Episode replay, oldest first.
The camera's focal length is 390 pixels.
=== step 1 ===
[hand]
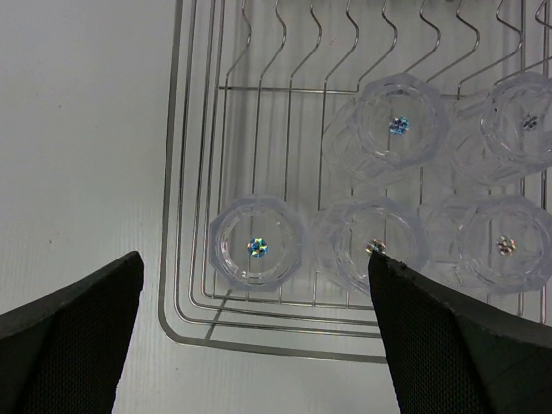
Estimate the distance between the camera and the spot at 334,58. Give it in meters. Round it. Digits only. 0.38
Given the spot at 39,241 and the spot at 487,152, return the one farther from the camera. spot at 39,241
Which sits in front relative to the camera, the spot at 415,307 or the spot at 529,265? spot at 415,307
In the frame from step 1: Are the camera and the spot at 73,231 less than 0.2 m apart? No
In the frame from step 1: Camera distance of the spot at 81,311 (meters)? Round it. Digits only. 0.10
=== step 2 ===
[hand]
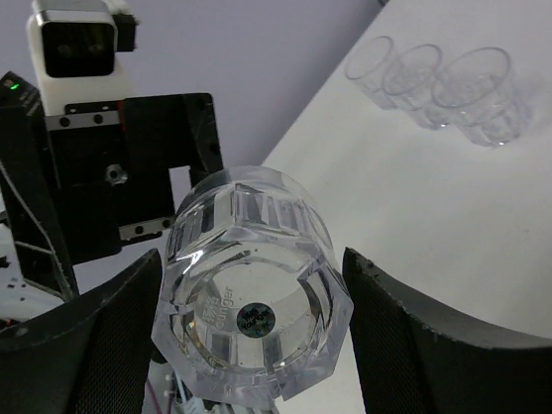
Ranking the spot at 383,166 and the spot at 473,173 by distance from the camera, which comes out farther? spot at 383,166
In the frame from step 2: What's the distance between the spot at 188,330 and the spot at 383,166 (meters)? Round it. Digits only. 0.50
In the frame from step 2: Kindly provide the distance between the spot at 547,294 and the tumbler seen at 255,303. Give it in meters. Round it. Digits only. 0.34
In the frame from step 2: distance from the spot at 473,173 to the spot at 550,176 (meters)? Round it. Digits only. 0.08
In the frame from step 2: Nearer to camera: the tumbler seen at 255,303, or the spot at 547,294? tumbler seen at 255,303
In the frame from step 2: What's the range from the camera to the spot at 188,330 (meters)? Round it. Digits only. 0.13
